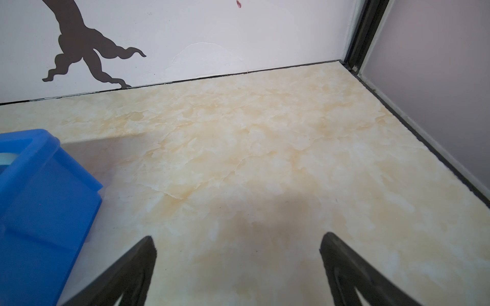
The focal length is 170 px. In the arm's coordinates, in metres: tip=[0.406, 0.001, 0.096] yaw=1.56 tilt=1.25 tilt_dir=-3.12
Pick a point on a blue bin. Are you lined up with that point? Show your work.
Blue bin: at (50, 198)
Where the gripper would land, going straight down: (245, 275)
Offset right in the picture ≈ -0.170 m
Offset up in the picture ≈ 0.048 m
Picture right, in the arm's axes = (cos(yaw), sin(yaw)) = (cos(1.56), sin(1.56)) = (0.011, 1.000)
Picture up, in the arm's axes = (-sin(yaw), cos(yaw)) = (-1.000, 0.011)
Move = offset right × picture right + offset up × picture up = -0.170 × (0.011, 1.000) + 0.048 × (-1.000, 0.011) = (-0.050, -0.169) m
New position = tip + move = (0.406, 0.001) + (-0.050, -0.169) = (0.356, -0.168) m
Length of the move = √((-0.050)² + (-0.169)²) = 0.176 m
Lined up (within 0.02 m)? 0.176 ≥ 0.02, so no
